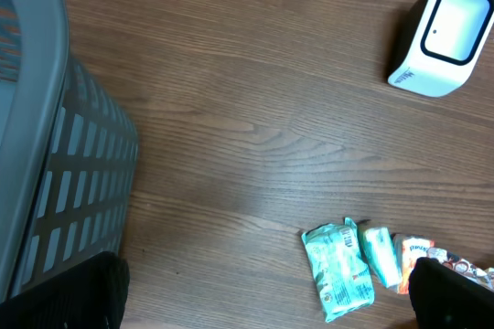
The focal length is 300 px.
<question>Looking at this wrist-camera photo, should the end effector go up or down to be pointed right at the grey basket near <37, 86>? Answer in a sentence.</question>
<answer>Going by the hand-eye camera, the hand must shift toward the grey basket near <37, 86> up.</answer>
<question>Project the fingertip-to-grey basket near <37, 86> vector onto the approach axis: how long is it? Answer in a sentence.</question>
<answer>The gripper's remaining advance to be level with the grey basket near <37, 86> is 5.3 cm.</answer>
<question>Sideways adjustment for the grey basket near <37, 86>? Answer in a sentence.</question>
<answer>To line the gripper up with the grey basket near <37, 86>, it needs to move 9.4 cm left.</answer>
